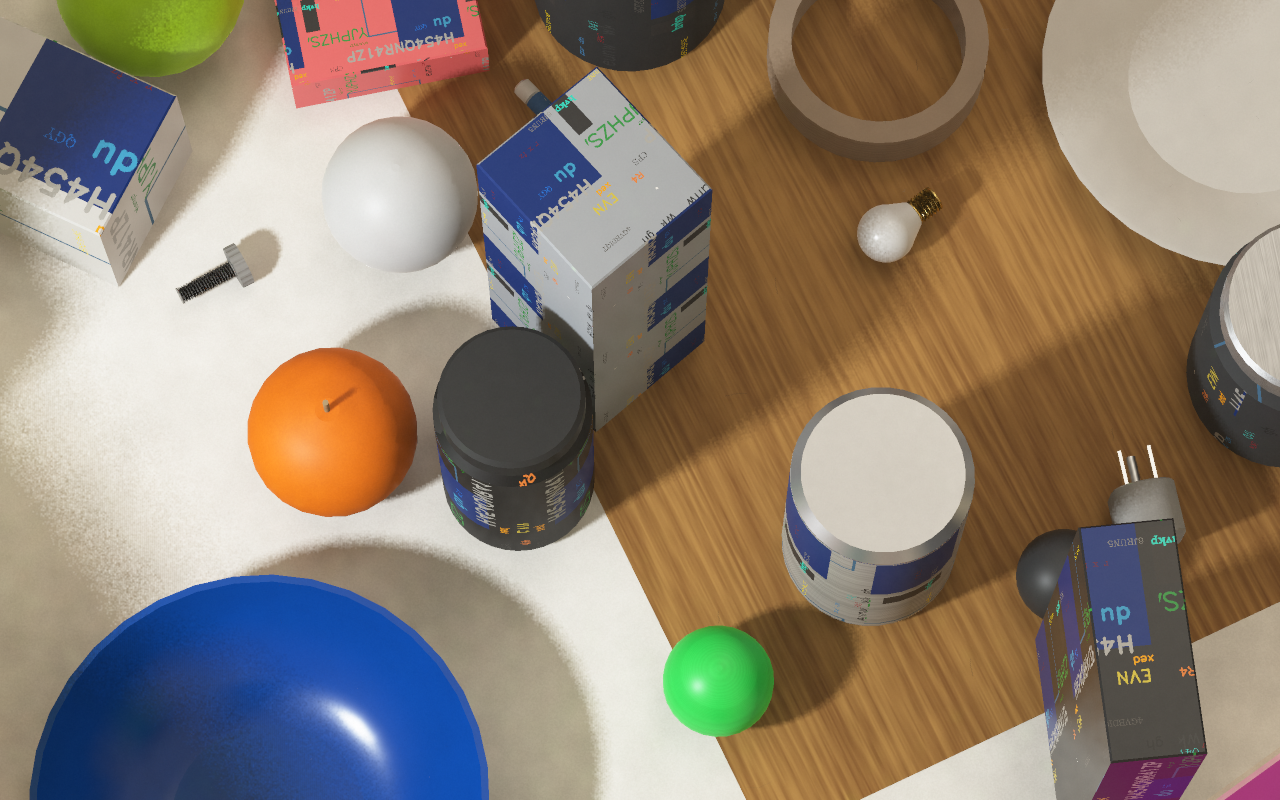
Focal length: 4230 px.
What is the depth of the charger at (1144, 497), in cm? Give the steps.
Real size ≈ 2.9 cm
Opposite edges: (1108, 506), (1175, 490)
Size in the image = sqrt((1175 - 1108)^2 + (506 - 490)^2) = 69 px
Depth = focal length * real size / size in the image = 4230 * 2.9 / 69 = 177.8 cm
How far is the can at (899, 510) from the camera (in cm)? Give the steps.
Real size ≈ 7.2 cm
Opposite edges: (787, 493), (965, 520)
Size in the image = sqrt((965 - 787)^2 + (520 - 493)^2) = 180 px
Depth = focal length * real size / size in the image = 4230 * 7.2 / 180 = 169.2 cm
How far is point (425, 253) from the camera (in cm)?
178.8
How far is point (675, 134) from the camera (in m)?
1.849
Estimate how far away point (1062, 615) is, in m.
1.683
